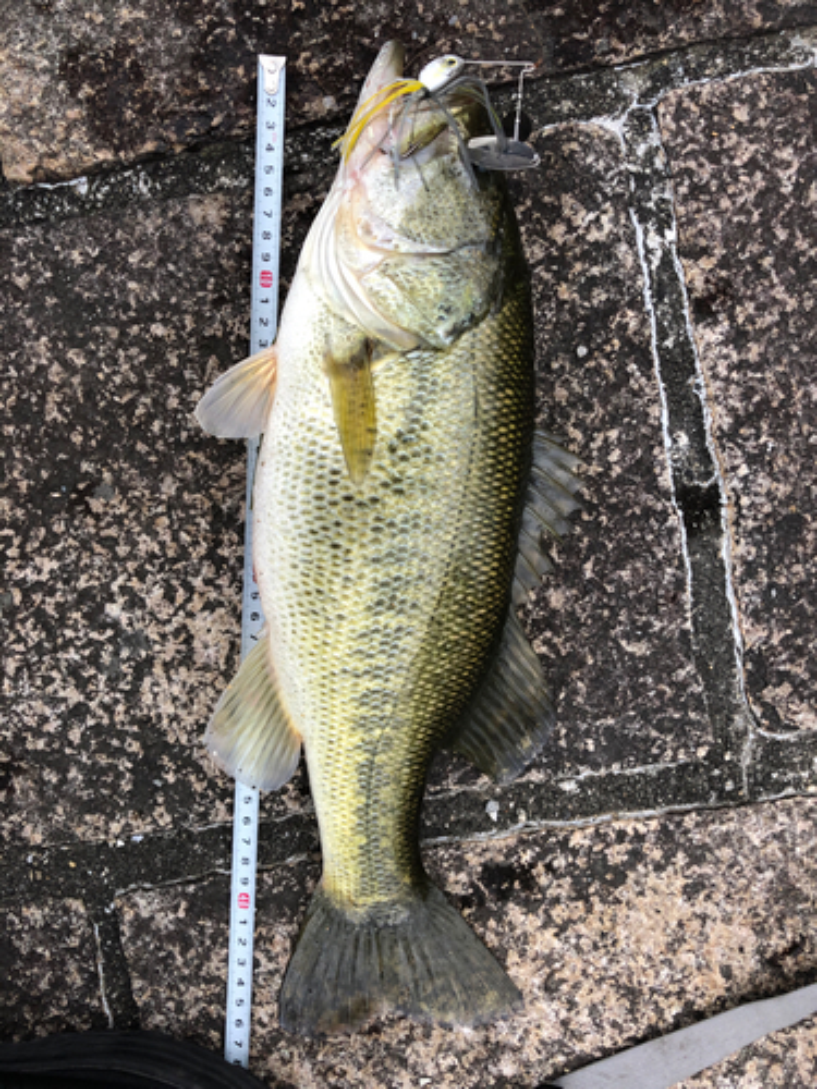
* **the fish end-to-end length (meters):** 0.441
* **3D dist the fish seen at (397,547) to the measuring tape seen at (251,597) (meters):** 0.125
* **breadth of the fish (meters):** 0.131
